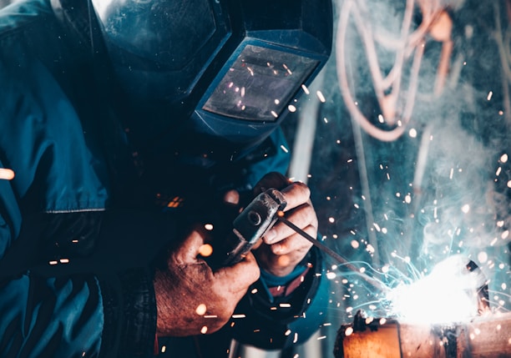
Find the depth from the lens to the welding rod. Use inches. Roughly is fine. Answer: About 25 in.
